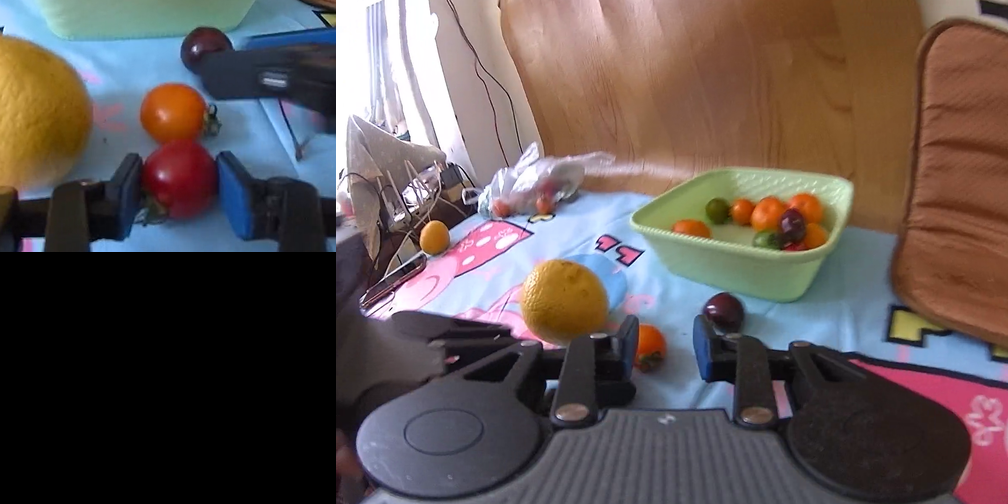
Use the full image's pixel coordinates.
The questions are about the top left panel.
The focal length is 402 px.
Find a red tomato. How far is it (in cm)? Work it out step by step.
Pixel: (180, 176)
Endpoints: (159, 147), (206, 210)
Size in the image = sqrt((206 - 159)^2 + (210 - 147)^2) = 79 px
Actual size: about 2.9 cm
Depth = focal length * actual size / size in the image = 402 * 2.9 / 79 = 14.8 cm
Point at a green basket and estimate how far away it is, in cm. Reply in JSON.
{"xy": [142, 7], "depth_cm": 22.8}
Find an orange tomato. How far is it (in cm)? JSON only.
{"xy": [173, 112], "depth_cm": 16.8}
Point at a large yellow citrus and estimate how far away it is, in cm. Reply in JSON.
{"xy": [11, 108], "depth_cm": 12.0}
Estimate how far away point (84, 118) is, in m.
0.146
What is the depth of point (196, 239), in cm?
14.5
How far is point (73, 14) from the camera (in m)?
0.225
